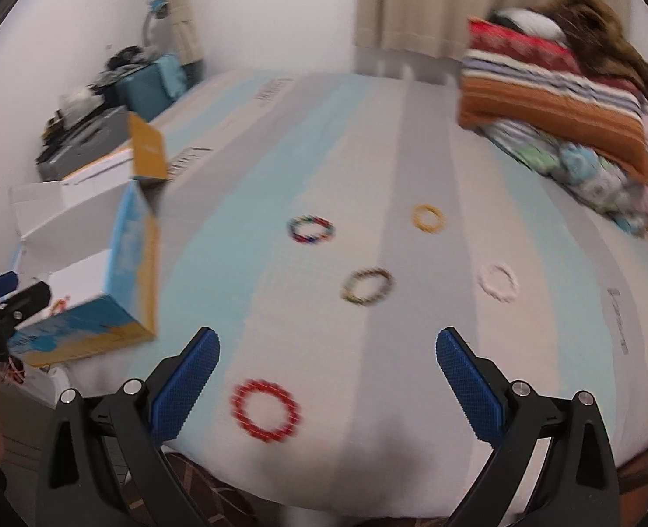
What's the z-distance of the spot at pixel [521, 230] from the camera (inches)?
approximately 16.9 inches

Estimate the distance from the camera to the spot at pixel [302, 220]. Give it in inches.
approximately 17.4 inches

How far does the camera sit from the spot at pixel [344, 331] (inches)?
approximately 12.7 inches

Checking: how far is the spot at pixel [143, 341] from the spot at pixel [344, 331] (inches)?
approximately 11.1 inches

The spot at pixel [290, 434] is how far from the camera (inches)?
approximately 9.8 inches

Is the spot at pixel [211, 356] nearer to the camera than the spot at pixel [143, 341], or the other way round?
the spot at pixel [211, 356]

